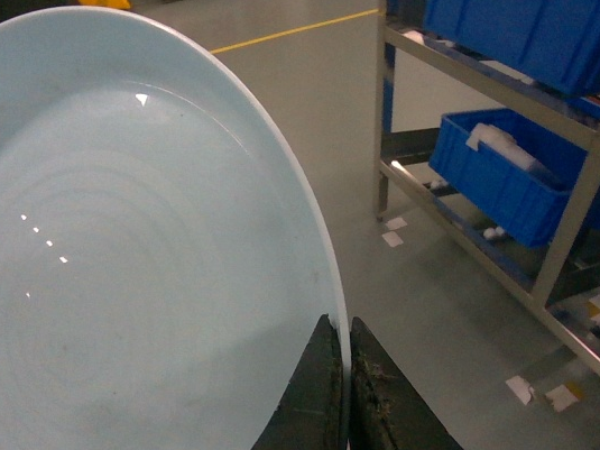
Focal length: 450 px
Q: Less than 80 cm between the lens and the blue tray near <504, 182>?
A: nope
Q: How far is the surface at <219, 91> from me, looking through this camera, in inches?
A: about 4.3 in
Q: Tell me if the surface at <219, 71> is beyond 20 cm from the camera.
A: nope
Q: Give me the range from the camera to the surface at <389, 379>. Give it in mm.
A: about 77 mm
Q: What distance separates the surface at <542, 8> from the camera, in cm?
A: about 81.9 cm
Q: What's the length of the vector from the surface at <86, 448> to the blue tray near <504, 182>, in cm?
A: about 116.8 cm
